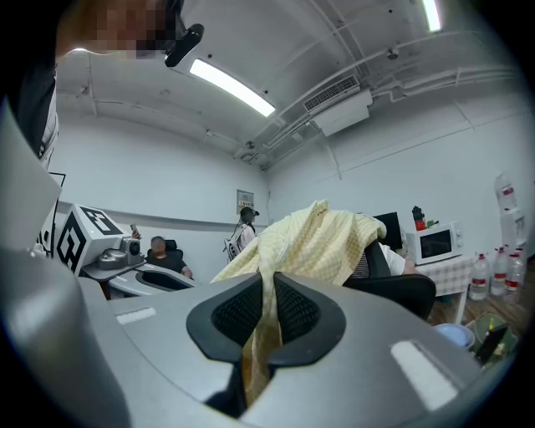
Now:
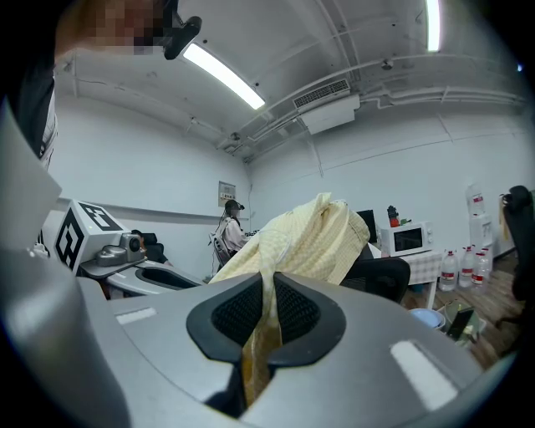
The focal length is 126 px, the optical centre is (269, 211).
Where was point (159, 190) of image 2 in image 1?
[179, 199]
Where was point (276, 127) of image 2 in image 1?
[289, 132]
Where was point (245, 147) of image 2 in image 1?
[261, 155]
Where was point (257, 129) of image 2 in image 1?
[271, 136]
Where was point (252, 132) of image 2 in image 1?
[266, 139]
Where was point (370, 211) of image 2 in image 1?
[394, 214]
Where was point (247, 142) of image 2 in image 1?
[262, 150]
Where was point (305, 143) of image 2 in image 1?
[321, 146]
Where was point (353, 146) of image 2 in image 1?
[371, 145]
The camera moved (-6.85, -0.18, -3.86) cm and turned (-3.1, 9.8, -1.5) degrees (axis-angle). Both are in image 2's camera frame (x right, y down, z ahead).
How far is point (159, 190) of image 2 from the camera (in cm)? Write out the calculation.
Match in image 1: (179, 199)
Lens distortion: too large to triangulate
Depth by eye ≈ 162.5 cm
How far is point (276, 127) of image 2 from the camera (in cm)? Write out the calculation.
Match in image 1: (289, 132)
Lens distortion: too large to triangulate
Depth by eye ≈ 229.9 cm
